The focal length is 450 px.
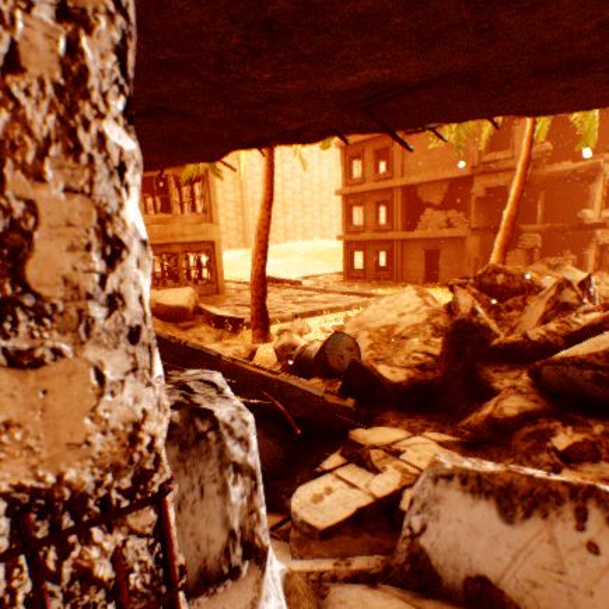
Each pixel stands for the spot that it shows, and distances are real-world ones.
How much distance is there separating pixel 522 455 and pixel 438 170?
81.7ft

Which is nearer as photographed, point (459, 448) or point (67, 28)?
point (67, 28)

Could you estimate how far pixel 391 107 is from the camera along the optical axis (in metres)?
3.15

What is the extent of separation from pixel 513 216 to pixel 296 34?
50.5ft

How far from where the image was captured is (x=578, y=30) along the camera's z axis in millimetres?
2106

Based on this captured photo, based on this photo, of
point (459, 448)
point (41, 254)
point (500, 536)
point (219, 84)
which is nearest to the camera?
point (41, 254)

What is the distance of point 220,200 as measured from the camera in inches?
2720

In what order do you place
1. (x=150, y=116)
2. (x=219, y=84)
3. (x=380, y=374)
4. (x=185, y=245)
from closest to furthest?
(x=219, y=84)
(x=150, y=116)
(x=380, y=374)
(x=185, y=245)

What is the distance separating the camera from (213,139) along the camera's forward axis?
399cm

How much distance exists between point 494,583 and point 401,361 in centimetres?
417

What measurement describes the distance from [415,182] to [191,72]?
2659 centimetres

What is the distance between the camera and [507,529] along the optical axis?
2.13 metres

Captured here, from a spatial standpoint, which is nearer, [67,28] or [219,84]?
[67,28]

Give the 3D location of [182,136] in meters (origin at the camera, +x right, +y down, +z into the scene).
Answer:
(-1.03, -1.39, 3.92)

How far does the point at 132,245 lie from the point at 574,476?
3.80 meters

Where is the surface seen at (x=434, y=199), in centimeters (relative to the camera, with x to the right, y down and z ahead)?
(742, -585, 2678)

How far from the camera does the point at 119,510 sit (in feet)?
2.48

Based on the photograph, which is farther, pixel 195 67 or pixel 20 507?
pixel 195 67

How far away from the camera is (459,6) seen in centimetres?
181

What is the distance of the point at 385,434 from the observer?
13.8ft

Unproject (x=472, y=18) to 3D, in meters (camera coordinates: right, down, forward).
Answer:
(0.66, -1.11, 1.92)

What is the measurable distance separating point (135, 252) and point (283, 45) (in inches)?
65.7

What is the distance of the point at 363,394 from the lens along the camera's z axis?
17.8 feet
